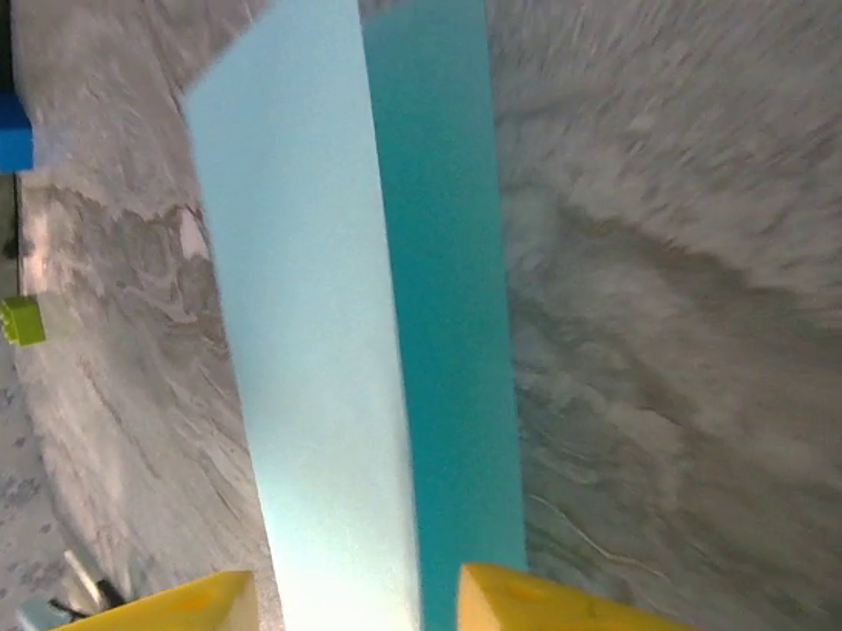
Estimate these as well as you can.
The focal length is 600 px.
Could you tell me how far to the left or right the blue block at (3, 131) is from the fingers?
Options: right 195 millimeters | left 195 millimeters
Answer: left 195 millimeters
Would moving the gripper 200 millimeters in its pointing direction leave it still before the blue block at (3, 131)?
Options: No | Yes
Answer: Yes
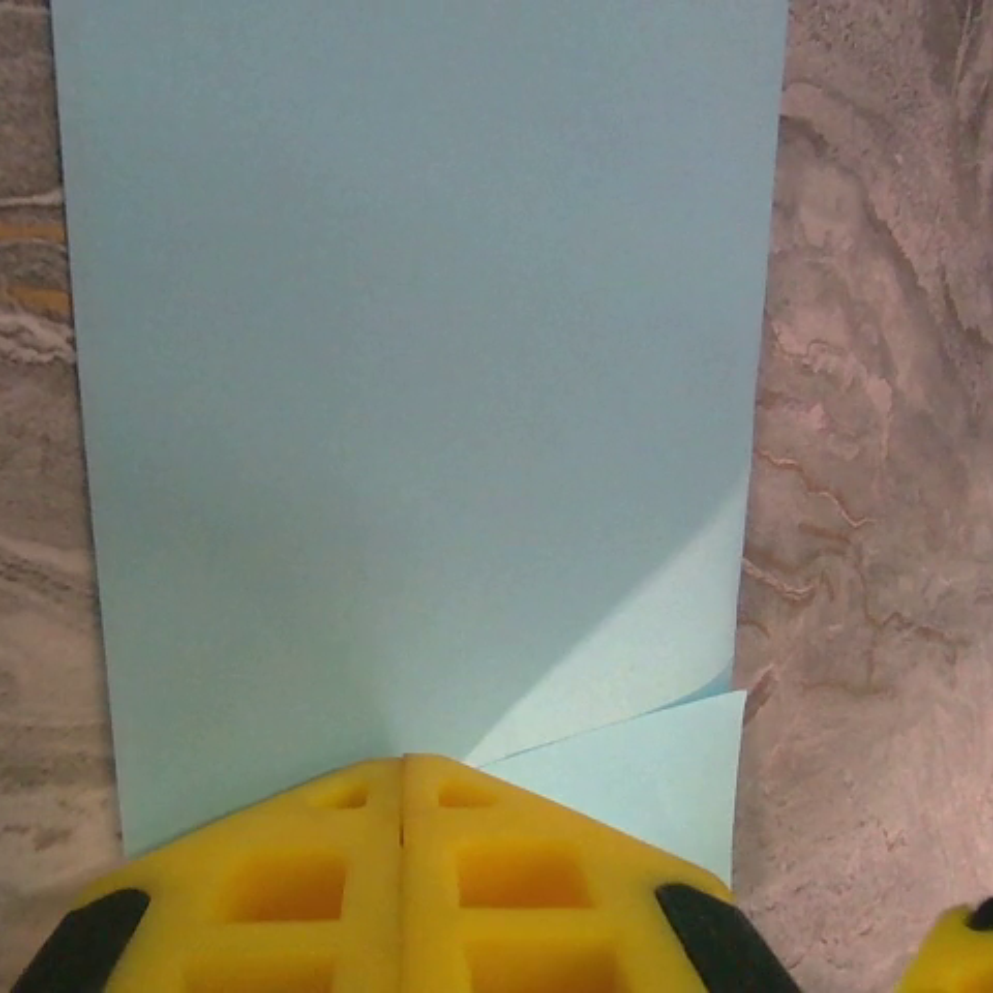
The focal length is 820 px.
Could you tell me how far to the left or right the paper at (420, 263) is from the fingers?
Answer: Right 3 millimeters.
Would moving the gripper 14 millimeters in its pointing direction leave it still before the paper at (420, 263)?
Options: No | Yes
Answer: Yes
